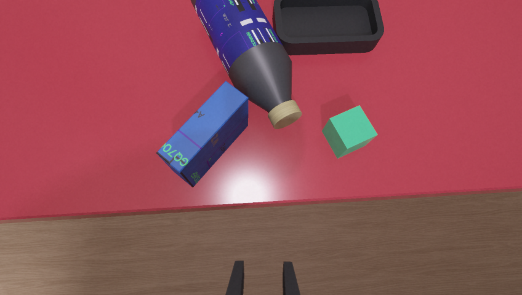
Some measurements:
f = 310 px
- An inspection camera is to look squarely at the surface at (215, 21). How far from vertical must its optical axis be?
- 48 deg
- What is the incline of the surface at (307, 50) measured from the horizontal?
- 90 deg
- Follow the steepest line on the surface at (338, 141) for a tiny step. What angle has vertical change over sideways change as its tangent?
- 89 deg
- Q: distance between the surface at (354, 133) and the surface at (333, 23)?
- 148 millimetres
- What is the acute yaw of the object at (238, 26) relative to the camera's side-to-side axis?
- 64 deg
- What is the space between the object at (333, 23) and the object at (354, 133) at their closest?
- 81 millimetres
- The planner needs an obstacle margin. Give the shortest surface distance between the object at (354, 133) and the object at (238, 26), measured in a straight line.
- 26 millimetres
